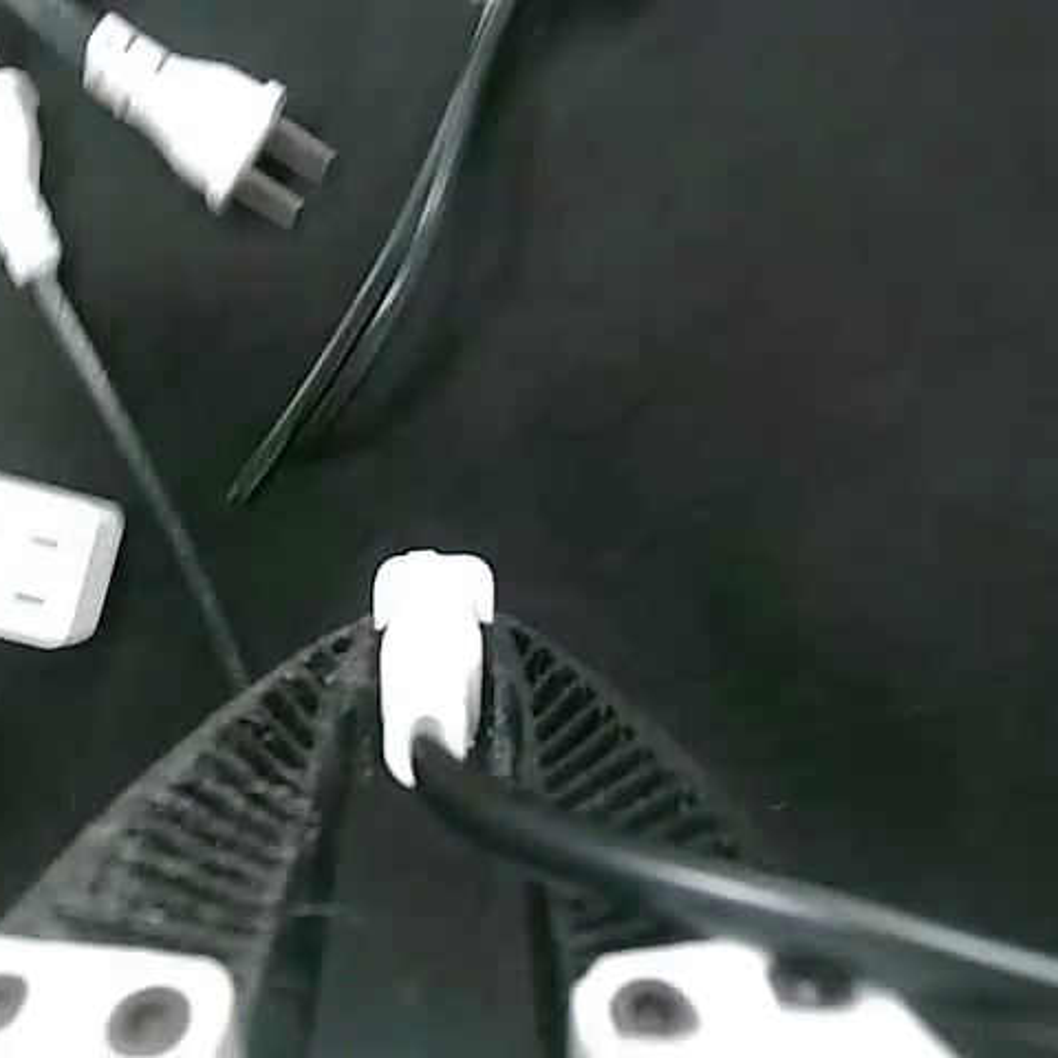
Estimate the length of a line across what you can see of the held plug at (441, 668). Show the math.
Real size ≈ 1.3 cm
Edge pixels: (380, 668), (483, 668)
Size in pixels = 483 − 380 = 103 px
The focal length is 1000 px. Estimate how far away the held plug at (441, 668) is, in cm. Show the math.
Distance = focal length × real size ÷ size in pixels = 1000 × 1.3 ÷ 103 = 12.6 cm
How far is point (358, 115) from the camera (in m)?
0.217
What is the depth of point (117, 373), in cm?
21.7
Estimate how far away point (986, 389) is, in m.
0.219
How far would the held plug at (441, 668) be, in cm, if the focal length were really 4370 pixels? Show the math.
Distance = focal length × real size ÷ size in pixels = 4370 × 1.3 ÷ 103 = 55.2 cm
